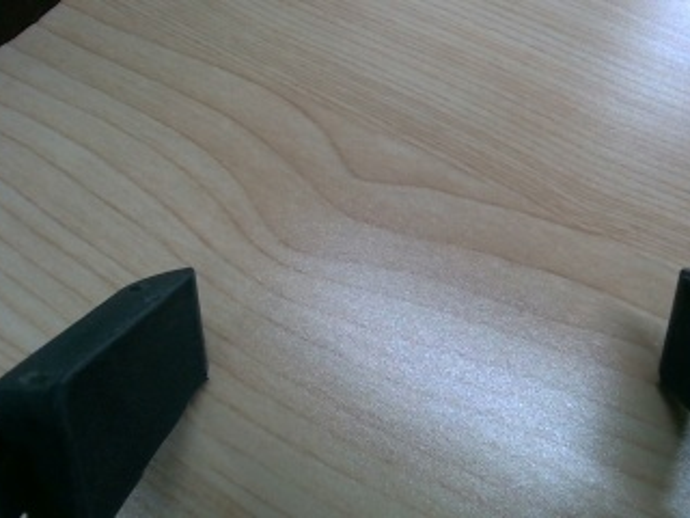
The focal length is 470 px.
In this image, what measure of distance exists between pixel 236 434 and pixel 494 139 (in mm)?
93

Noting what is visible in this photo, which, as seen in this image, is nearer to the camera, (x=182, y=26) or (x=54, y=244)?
(x=54, y=244)

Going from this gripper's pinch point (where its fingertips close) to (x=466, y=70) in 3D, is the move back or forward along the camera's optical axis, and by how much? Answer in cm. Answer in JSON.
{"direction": "forward", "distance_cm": 2.0}

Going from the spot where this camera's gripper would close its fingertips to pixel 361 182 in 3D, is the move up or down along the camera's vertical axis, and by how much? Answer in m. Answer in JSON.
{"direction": "up", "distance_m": 0.026}

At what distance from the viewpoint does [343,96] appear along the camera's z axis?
13.0 centimetres

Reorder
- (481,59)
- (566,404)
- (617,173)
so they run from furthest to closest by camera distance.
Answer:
(481,59) > (617,173) > (566,404)

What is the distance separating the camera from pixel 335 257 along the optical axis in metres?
0.109

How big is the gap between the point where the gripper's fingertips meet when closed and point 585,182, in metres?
0.048

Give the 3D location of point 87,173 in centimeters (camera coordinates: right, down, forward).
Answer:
(-6.5, -2.2, 12.5)

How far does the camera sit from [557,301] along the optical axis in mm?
99

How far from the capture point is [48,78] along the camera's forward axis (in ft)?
0.466

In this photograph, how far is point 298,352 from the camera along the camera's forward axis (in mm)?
100

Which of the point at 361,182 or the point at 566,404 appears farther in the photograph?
the point at 361,182

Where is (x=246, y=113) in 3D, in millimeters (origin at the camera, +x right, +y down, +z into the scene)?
(-26, -40, 130)

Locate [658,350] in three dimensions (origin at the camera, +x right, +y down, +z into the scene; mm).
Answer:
(66, 19, 93)

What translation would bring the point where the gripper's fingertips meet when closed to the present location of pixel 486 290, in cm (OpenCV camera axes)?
(1.2, 0.1, -0.9)

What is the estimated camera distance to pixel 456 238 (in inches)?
4.27

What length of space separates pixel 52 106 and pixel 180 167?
45 mm

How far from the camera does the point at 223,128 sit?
0.129 m

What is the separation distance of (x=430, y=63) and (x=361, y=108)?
0.026 metres

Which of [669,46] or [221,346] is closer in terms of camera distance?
[221,346]

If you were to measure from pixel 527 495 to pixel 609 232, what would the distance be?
6.2 cm

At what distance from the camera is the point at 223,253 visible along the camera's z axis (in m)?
0.112

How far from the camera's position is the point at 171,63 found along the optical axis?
0.464 ft

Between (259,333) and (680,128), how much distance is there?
12.0 cm

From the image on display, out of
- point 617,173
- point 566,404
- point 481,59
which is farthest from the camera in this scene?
point 481,59

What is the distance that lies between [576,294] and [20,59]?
0.550 feet
